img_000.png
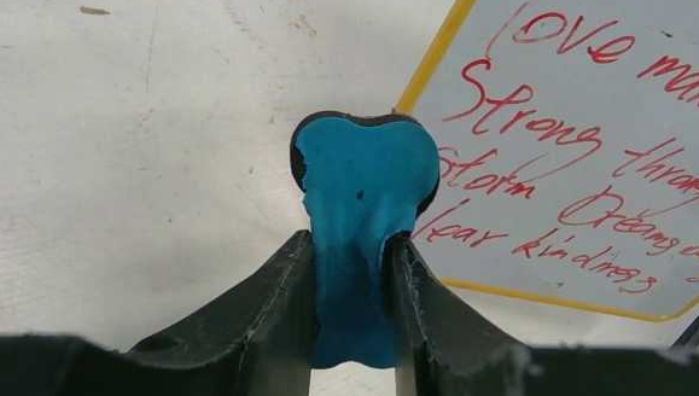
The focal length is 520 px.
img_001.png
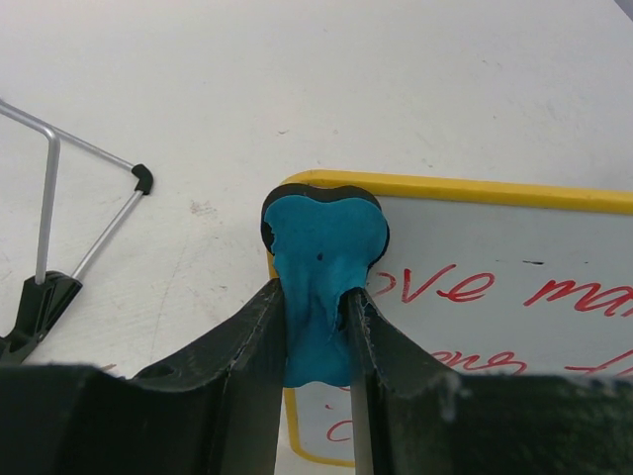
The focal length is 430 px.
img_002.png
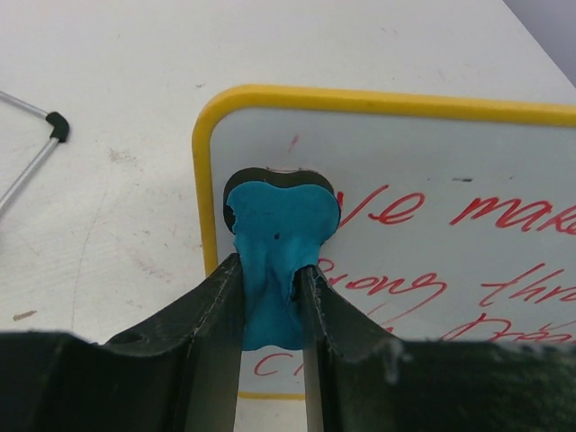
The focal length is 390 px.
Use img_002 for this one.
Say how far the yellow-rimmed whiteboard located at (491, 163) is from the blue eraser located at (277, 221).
approx. 3.0 in

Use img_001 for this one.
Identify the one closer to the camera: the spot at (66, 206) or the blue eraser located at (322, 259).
the blue eraser located at (322, 259)

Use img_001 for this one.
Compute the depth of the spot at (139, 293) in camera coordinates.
approx. 11.8 in

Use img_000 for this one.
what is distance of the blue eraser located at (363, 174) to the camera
approx. 5.1 in

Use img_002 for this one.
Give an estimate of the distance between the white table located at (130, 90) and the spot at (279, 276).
approx. 10.5 in

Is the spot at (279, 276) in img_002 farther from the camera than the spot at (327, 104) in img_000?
no

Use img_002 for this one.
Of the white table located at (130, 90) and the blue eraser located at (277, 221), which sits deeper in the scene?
the white table

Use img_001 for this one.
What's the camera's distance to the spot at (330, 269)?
approx. 5.2 in

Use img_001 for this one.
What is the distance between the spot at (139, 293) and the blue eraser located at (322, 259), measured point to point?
approx. 8.3 in

